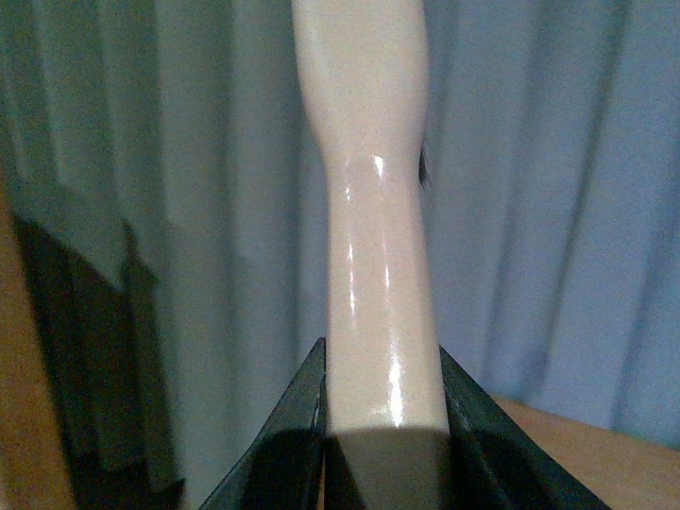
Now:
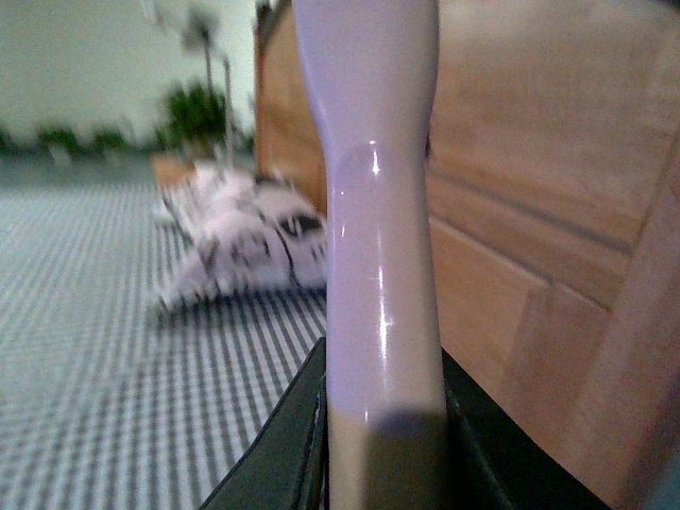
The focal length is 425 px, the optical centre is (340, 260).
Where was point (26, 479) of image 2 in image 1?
out of view
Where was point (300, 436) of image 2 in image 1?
on the gripper
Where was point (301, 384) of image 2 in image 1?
on the gripper
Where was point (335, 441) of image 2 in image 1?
moved
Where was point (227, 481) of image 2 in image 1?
on the gripper
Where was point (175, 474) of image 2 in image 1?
out of view
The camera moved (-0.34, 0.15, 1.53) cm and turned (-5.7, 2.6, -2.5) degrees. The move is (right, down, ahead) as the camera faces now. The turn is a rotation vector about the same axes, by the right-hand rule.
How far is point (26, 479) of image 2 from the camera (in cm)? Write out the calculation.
In image 1: out of view, so can't triangulate
Depth by eye ≈ 44.9 cm
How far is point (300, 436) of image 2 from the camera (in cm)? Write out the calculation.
In image 1: it moves with the camera, so can't triangulate
Depth by eye ≈ 6.8 cm
